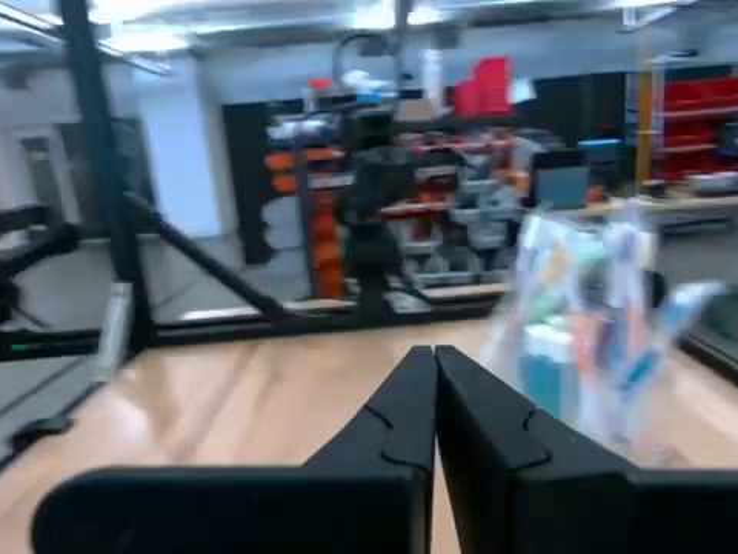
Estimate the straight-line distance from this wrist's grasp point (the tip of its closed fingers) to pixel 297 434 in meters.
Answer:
0.386

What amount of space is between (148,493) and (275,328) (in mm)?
717

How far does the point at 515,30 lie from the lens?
12.690ft

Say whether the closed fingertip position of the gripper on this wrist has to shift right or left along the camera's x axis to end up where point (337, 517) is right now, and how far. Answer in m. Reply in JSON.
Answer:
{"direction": "left", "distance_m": 0.016}

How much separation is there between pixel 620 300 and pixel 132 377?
22.13 inches

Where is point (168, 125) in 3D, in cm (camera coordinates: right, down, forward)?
(-177.9, -134.6, 444.2)

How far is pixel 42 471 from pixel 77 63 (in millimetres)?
521

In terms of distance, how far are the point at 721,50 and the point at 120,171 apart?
4.649 meters

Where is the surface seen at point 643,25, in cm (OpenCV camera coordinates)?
(214.6, -196.3, 376.8)

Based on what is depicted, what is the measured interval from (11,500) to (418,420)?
1.574 ft

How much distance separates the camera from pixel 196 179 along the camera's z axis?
451.3 cm

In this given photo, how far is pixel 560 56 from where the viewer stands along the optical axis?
388.0 cm

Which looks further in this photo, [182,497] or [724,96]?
[724,96]

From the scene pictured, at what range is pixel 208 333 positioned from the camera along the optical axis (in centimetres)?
73.4

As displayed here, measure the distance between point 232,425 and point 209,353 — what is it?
21.3 centimetres

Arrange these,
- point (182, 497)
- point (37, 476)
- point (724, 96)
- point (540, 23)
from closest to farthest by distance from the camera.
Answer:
point (182, 497)
point (37, 476)
point (724, 96)
point (540, 23)

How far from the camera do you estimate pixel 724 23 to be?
146.34 inches

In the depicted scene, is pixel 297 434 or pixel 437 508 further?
pixel 297 434

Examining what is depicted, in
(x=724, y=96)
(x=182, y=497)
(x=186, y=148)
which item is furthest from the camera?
(x=186, y=148)

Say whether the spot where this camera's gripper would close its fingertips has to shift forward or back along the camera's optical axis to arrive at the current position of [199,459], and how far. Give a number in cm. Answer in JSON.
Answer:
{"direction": "forward", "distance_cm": 33.3}

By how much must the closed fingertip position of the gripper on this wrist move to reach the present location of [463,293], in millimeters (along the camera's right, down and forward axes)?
(135, 6, 663)

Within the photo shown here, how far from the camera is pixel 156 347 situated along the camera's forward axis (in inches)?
28.77

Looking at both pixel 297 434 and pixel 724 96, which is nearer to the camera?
pixel 297 434

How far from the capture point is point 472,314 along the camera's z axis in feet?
2.353

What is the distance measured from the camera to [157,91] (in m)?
4.386

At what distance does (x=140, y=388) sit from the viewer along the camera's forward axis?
595mm

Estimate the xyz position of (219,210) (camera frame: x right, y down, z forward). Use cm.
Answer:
(-136.0, -60.9, 455.1)
